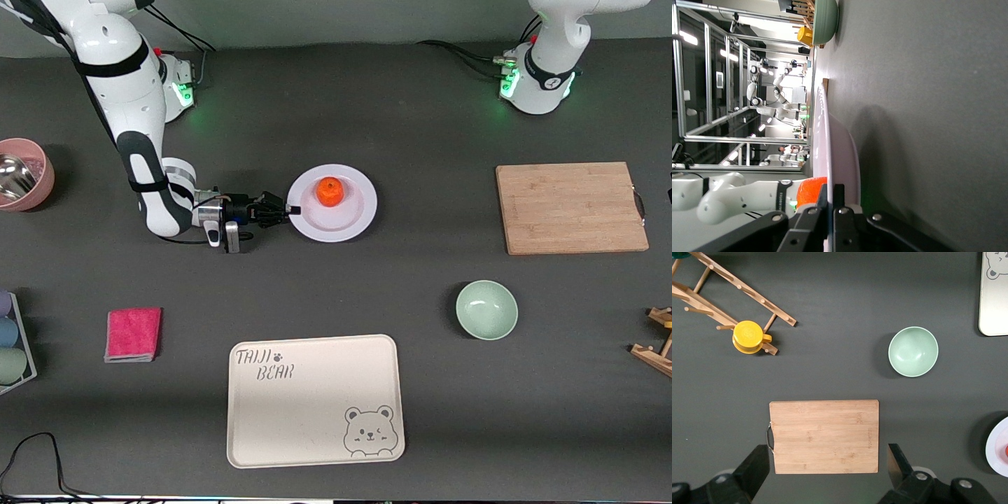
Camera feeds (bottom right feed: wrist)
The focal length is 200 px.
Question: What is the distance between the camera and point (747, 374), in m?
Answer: About 0.613 m.

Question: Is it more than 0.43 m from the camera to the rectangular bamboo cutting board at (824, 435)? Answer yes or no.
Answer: yes

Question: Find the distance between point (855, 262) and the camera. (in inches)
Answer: 22.1 in, roughly.

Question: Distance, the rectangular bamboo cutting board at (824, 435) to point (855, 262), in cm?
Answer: Straight line: 51.0 cm.

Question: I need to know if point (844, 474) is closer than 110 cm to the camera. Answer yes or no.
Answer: yes

